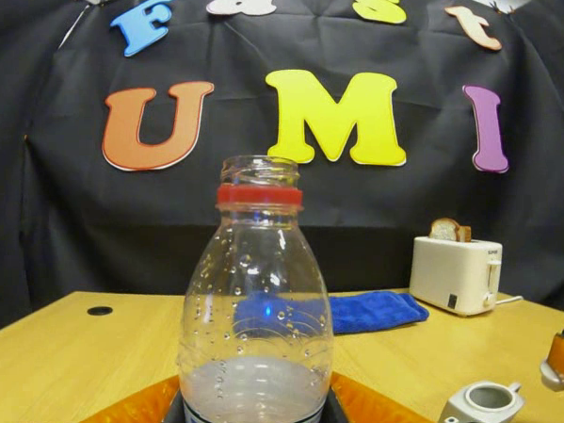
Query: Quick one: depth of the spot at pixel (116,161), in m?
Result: ~0.643 metres
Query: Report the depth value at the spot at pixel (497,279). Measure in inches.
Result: ~19.0 inches
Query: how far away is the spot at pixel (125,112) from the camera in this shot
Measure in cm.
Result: ~67.1 centimetres
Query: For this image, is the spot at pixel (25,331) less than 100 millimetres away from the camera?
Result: no
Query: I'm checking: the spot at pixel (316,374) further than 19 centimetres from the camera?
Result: no
